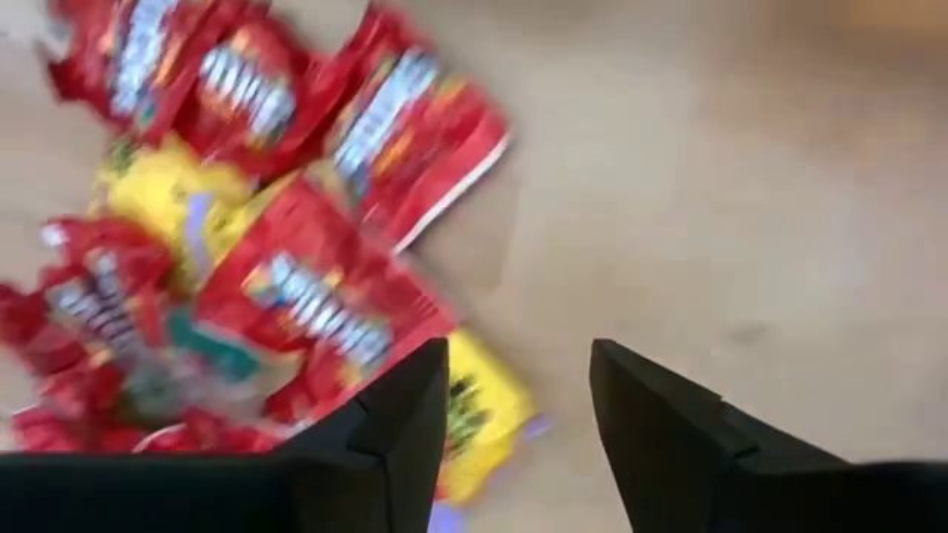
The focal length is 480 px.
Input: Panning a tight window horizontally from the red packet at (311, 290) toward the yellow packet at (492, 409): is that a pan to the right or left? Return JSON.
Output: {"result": "right"}
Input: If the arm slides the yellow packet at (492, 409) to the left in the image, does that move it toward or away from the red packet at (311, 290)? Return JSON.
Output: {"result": "toward"}
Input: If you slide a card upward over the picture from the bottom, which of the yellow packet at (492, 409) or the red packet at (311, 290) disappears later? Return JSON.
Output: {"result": "the red packet"}
